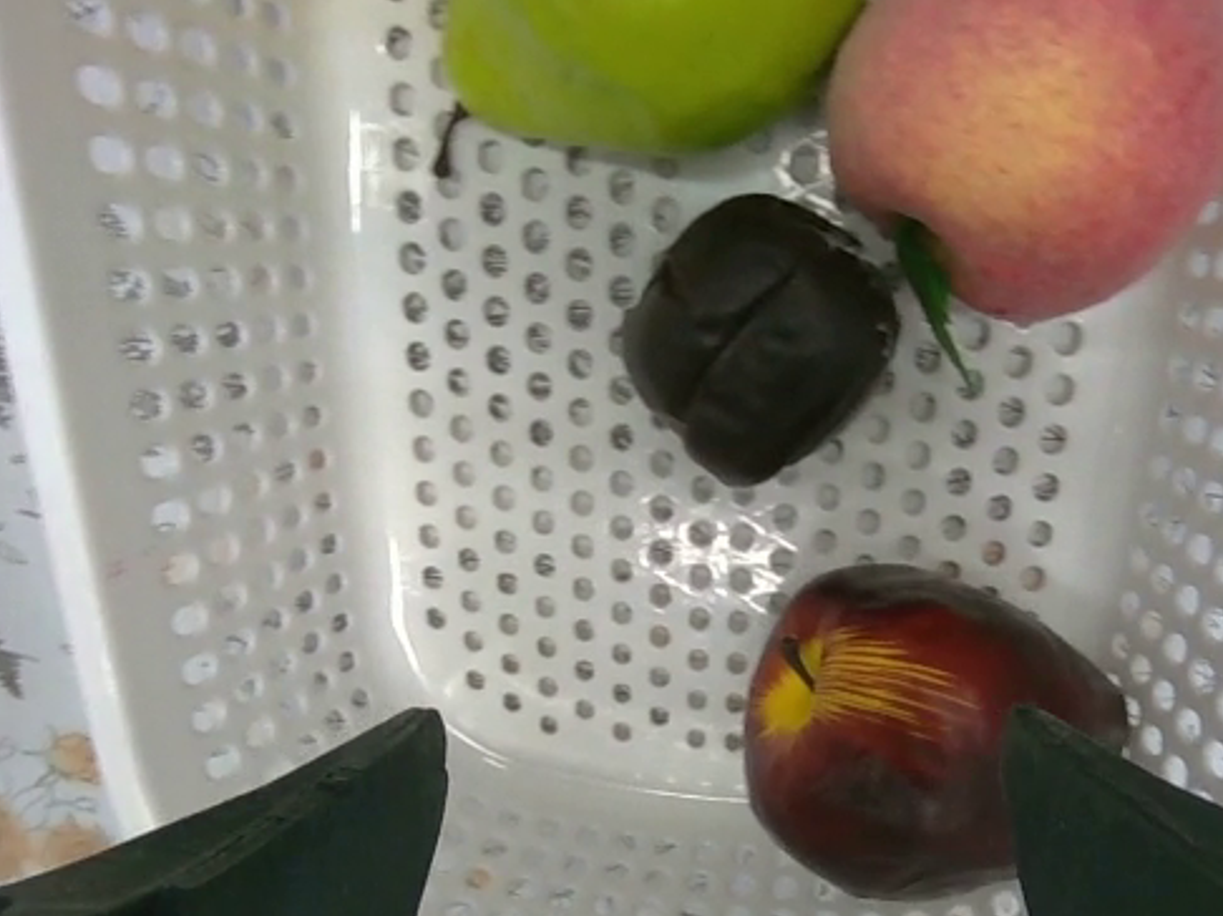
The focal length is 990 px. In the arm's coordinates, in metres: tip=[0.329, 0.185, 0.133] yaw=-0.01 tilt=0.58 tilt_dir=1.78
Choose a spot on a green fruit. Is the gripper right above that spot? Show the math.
Green fruit: pixel (642, 71)
Going straight down, the gripper lands at: (789, 548)
Offset right in the image: about -0.021 m
Offset up in the image: about 0.101 m
Image right, in the arm's axes = (cos(yaw), sin(yaw)) = (cos(-0.01), sin(-0.01)) = (1.000, -0.010)
Image up, in the arm's axes = (-sin(yaw), cos(yaw)) = (0.010, 1.000)
Move = offset right * image right + offset up * image up = -0.021 * (1.000, -0.010) + 0.101 * (0.010, 1.000) = (-0.020, 0.101) m
New position = tip + move = (0.329, 0.185) + (-0.020, 0.101) = (0.309, 0.286) m
Distance to move = sqrt((-0.020)^2 + 0.101^2) = 0.103 m
Lined up (within 0.02 m)? 0.103 >= 0.02, so no
